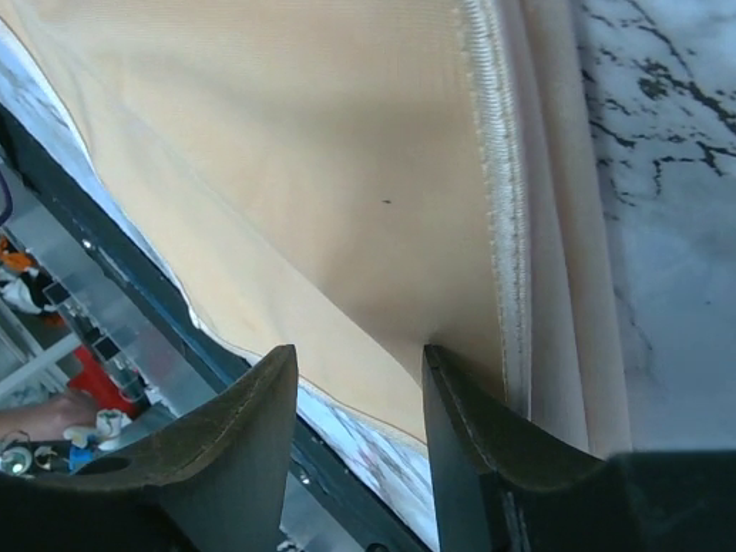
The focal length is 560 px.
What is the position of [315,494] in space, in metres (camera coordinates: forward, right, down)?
(0.407, -0.039, 0.160)

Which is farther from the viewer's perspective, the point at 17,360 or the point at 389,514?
the point at 17,360

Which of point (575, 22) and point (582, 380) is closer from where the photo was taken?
point (575, 22)

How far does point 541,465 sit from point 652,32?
0.06 m

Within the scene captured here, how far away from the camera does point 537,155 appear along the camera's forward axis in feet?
0.28

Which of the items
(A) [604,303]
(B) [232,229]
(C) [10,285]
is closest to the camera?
(A) [604,303]

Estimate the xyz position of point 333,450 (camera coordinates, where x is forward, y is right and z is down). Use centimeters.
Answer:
(30.5, -1.9, 9.6)

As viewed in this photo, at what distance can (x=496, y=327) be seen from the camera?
0.400ft

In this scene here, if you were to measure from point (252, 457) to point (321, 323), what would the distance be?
0.10 m

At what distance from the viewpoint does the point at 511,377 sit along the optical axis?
12.5 cm

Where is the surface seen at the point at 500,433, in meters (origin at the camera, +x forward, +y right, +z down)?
(0.086, 0.021, 0.024)

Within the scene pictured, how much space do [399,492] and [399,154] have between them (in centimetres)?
20.2

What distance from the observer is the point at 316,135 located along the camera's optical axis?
12.5 cm

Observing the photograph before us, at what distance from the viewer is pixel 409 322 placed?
148mm

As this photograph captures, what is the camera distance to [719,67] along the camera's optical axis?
0.205 ft

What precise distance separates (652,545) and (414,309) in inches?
4.41

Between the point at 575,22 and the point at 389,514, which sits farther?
the point at 389,514

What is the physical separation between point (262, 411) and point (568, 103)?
7.2 centimetres

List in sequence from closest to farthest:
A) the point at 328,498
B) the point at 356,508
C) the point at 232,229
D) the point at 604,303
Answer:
the point at 604,303 < the point at 232,229 < the point at 356,508 < the point at 328,498

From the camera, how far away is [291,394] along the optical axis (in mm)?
132

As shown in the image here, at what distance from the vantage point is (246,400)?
0.10m

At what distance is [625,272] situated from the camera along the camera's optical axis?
9.0 centimetres
